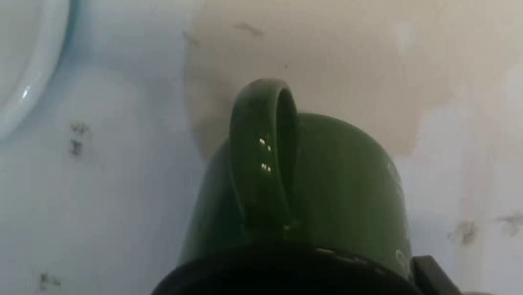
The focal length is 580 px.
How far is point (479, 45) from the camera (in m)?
0.23
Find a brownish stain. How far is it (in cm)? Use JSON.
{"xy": [381, 50], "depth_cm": 23.8}
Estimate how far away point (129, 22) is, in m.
0.24
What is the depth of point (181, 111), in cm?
25.0
